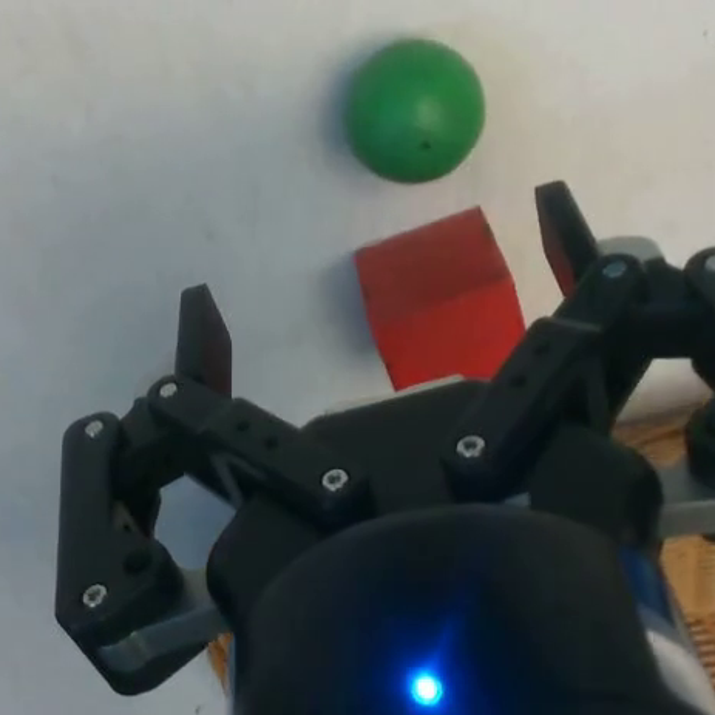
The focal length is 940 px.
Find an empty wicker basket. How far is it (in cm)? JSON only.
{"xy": [708, 616], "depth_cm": 48.3}
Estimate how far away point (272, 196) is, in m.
0.342
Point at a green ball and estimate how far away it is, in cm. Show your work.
Location: (413, 110)
Edges: (413, 39), (413, 182)
Span in pixels = 182 − 39 = 143 px
True span ≈ 4.2 cm
Distance from the camera = focal length × true span ÷ span in pixels = 940 × 4.2 ÷ 143 = 27.6 cm
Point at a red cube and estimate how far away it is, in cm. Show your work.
Location: (442, 309)
Edges: (371, 331), (512, 281)
Span in pixels = √((512 − 371)² + (331 − 281)²) = 150 px
True span ≈ 4.9 cm
Distance from the camera = focal length × true span ÷ span in pixels = 940 × 4.9 ÷ 150 = 30.7 cm
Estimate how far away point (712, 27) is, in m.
0.310
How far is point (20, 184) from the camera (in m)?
0.336
